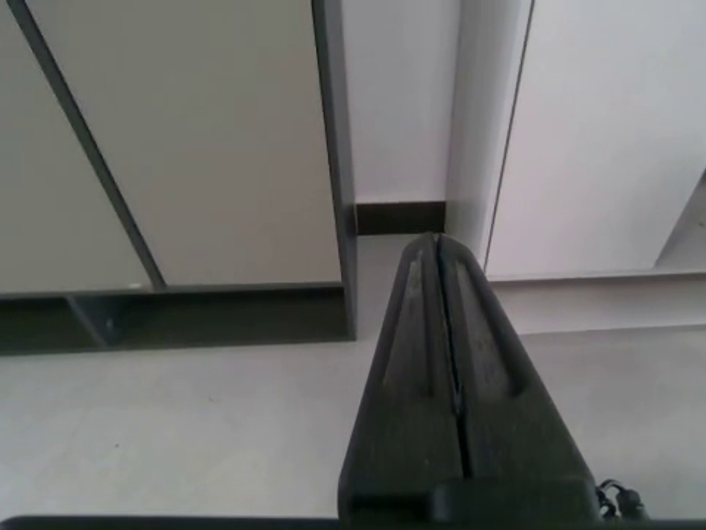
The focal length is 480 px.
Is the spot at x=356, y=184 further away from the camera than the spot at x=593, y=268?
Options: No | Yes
Yes

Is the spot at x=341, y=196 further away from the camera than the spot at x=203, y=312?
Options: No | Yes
No

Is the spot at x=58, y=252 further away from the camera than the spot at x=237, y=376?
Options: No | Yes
No

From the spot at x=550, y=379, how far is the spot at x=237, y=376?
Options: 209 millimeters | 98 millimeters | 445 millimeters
445 millimeters

